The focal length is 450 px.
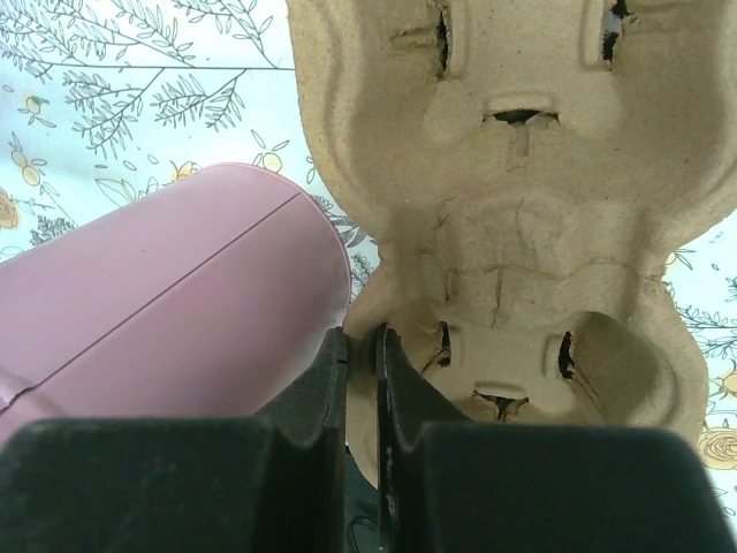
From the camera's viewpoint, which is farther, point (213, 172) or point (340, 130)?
point (213, 172)

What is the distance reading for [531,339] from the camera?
5.87 inches

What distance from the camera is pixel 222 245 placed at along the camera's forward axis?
150 millimetres

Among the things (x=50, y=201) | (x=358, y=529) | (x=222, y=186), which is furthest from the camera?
(x=358, y=529)

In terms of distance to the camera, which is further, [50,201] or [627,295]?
[50,201]

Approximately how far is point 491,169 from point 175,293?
0.304 feet

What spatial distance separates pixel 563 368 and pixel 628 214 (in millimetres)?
64

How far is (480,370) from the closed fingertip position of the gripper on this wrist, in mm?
43

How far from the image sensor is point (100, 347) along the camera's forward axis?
0.342ft

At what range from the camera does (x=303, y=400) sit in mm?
87

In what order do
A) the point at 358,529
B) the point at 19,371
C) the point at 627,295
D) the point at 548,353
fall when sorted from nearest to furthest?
the point at 19,371 < the point at 627,295 < the point at 548,353 < the point at 358,529

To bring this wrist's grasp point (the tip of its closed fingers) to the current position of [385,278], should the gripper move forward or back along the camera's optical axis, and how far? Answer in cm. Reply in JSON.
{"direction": "back", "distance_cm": 2.3}

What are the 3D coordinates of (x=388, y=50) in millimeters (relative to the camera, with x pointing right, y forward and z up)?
(5, 109, 56)

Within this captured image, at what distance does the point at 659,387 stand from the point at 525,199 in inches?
2.58

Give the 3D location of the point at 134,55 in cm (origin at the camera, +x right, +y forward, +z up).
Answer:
(-10.2, 19.5, 9.8)

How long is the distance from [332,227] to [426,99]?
88 mm

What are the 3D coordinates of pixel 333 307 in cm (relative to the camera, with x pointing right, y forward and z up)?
(-1.5, 19.4, -1.1)

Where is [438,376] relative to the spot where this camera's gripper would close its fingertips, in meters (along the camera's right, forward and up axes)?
(0.026, 0.011, -0.014)

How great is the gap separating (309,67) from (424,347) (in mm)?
95

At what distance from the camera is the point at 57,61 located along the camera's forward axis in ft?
0.681

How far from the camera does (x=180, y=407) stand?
0.112 metres

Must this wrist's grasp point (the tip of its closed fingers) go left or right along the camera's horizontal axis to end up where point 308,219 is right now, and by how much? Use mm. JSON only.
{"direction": "left", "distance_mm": 24}

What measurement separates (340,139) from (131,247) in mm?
73

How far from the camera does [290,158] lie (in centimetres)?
19.6

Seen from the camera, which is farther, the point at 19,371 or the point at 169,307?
the point at 169,307

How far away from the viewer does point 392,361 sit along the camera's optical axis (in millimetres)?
112

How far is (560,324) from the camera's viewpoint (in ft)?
0.465
